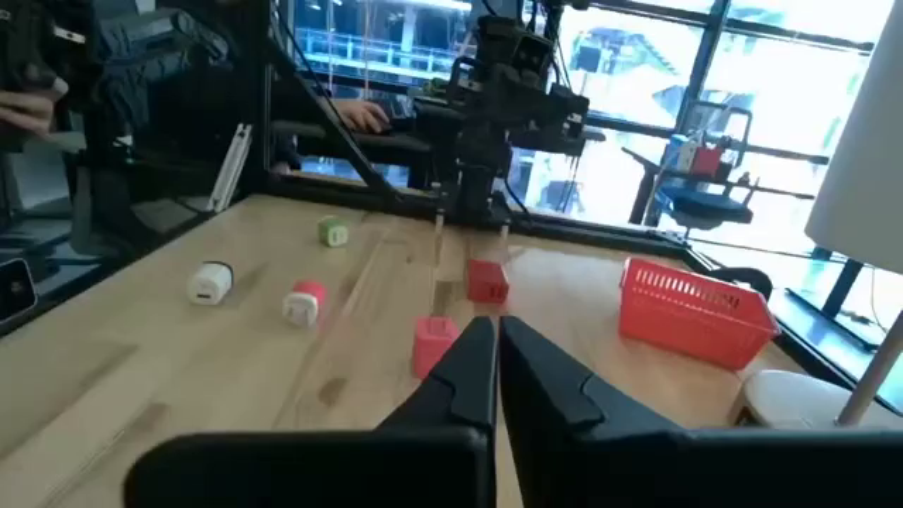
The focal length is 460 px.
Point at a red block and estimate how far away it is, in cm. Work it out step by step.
Position in the image: (487, 280)
Edges: (469, 280), (507, 283)
Size in the image = sqrt((507 - 469)^2 + (283 - 280)^2) = 38 px
Physical size ≈ 4.3 cm
Distance = focal length * physical size / size in the image = 460 * 4.3 / 38 = 52.1 cm
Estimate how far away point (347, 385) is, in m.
0.353
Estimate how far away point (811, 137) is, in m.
3.038
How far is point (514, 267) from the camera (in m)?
0.627
